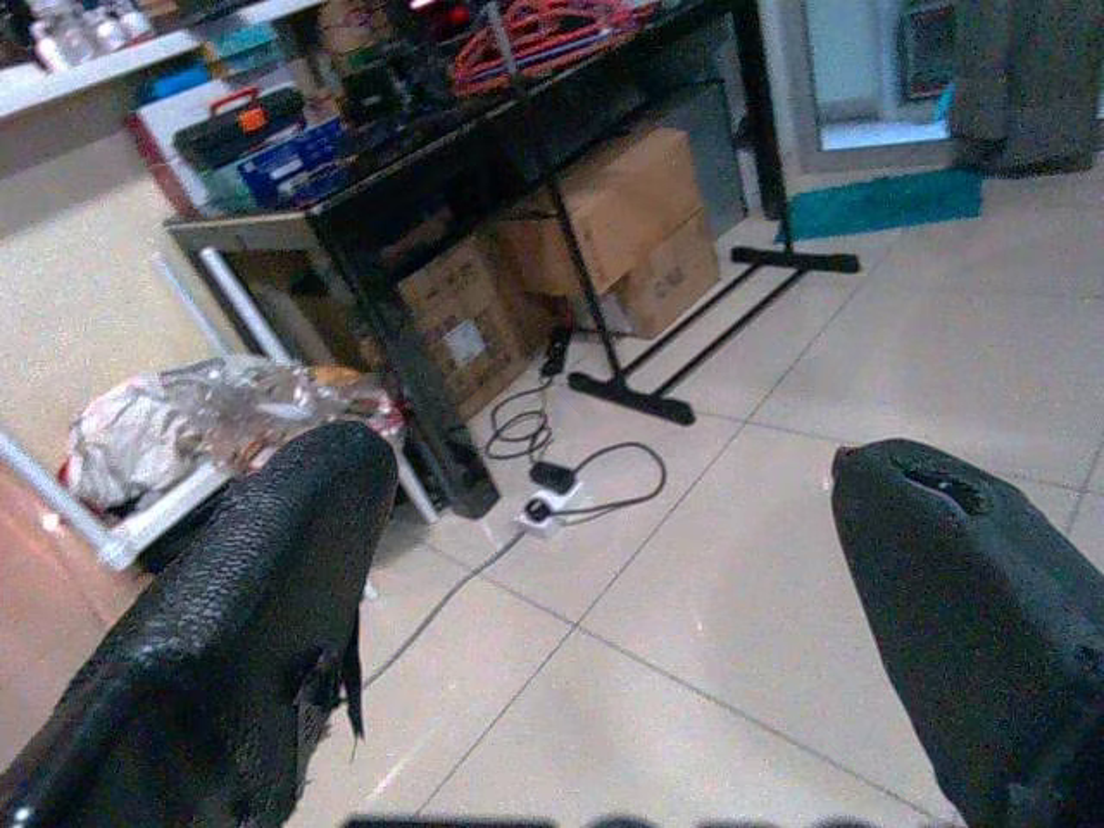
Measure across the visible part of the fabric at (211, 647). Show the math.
Physical size: about 2.3 cm
Edge pixels: (144, 592), (320, 737)
Apparent size = sqrt((320 - 144)^2 + (737 - 592)^2) = 228 px
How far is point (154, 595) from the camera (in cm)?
6.3
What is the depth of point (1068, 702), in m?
0.064
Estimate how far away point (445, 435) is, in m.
1.306
